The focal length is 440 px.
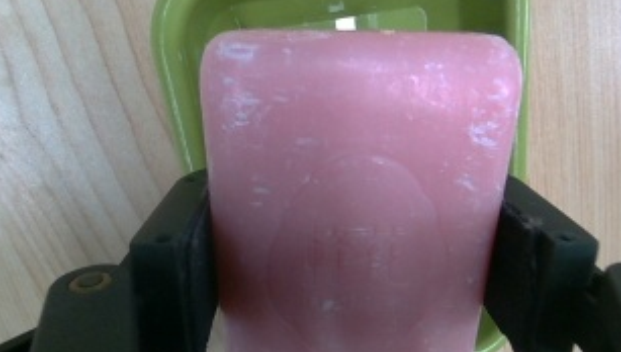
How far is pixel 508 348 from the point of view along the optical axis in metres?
0.18

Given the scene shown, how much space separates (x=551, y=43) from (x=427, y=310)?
113 millimetres

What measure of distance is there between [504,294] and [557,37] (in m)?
0.11

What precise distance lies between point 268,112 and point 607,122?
145 millimetres

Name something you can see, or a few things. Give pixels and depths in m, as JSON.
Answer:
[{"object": "green soap dish", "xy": [336, 5], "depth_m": 0.125}]

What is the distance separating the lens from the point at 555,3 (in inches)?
5.66

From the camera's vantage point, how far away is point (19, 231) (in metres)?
0.14

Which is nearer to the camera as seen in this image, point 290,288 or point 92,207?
point 290,288

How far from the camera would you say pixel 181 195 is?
0.280ft

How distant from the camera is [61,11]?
0.421 ft

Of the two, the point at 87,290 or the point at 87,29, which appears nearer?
the point at 87,290

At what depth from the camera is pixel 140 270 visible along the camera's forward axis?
69 mm

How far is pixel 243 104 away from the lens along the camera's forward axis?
0.07m

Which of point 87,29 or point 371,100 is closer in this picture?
point 371,100

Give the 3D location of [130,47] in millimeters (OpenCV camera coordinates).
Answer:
(-54, -38, 133)

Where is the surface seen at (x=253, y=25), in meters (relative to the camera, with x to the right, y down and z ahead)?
(-0.016, -0.042, 0.125)

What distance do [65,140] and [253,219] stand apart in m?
0.09

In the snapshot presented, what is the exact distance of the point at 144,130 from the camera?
0.460ft
